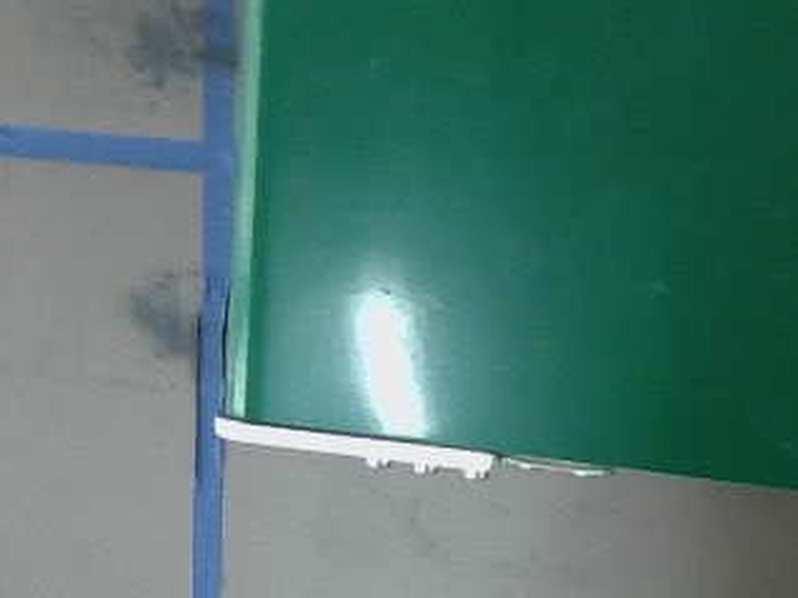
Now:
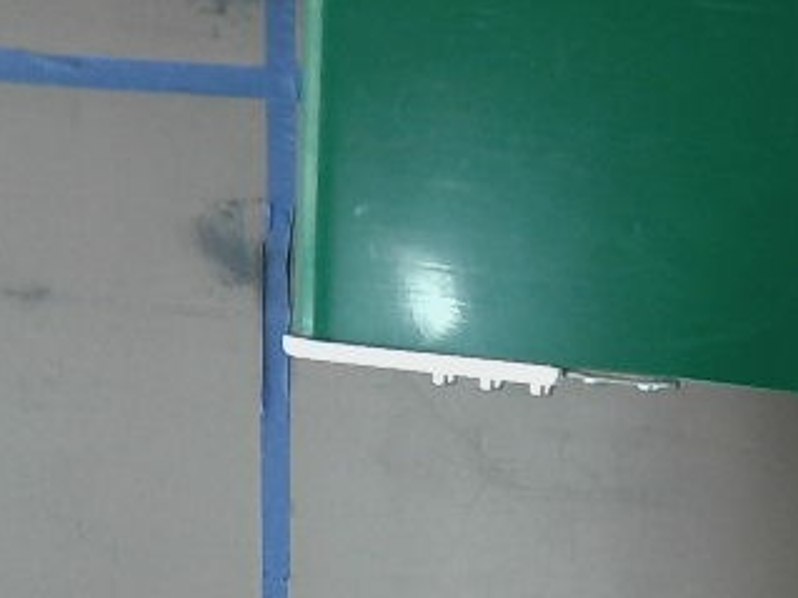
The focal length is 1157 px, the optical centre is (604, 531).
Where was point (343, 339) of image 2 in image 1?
[277, 421]
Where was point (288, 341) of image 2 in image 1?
[220, 423]
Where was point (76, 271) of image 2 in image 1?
[5, 340]
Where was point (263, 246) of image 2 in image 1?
[199, 319]
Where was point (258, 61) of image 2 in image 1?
[196, 136]
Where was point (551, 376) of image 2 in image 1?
[486, 462]
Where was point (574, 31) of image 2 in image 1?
[511, 125]
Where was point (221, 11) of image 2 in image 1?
[159, 85]
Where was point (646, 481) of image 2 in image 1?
[584, 559]
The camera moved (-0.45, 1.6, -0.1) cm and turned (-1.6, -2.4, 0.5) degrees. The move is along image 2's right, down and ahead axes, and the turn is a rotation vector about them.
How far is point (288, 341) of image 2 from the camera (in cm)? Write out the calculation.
In image 1: (220, 423)
Lens distortion: small
Without the rotation = (220, 423) rotated by (1.6, 2.4, -0.5) degrees = (271, 395)
Shift in y = 395 - 341 = 54 px
Pixels from centre = 395 - 531 = -136 px
Depth = (focal length * move down - pixels from centre * move ahead) / shift = (1157 * 1.6 - (-136) * (-0.1)) / 54 = (1851.2 - 13.6) / 54 = 1837.6 / 54 = 34.0 cm
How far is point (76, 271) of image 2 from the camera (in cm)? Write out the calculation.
In image 1: (5, 340)
Lens distortion: small
Without the rotation = (5, 340) rotated by (1.6, 2.4, -0.5) degrees = (61, 316)
Shift in y = 316 - 271 = 45 px
Pixels from centre = 316 - 531 = -215 px
Depth = (focal length * move down - pixels from centre * move ahead) / shift = (1157 * 1.6 - (-215) * (-0.1)) / 45 = (1851.2 - 21.5) / 45 = 1829.7 / 45 = 40.7 cm
